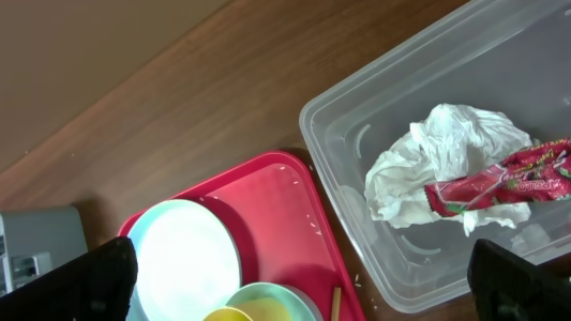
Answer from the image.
If I wanted my jaws lined up with the red wrapper, how far would I slide sideways?
Roughly 17.9 cm right for the red wrapper.
Advance the TCP 9 cm along its approach direction: would it remain short of the red wrapper? Return a boolean.
True
